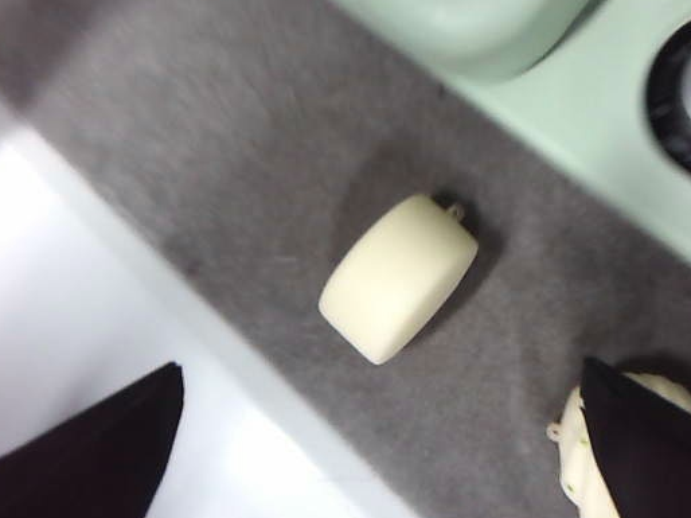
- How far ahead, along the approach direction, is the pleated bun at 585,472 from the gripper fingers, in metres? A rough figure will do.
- Approximately 0.05m.
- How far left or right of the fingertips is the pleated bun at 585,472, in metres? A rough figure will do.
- Right: 0.07m.
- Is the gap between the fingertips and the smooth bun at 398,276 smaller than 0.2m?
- Yes.
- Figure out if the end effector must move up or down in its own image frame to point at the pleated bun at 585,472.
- Down.
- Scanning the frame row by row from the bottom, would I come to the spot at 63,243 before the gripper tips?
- No.
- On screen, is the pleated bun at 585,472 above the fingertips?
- No.
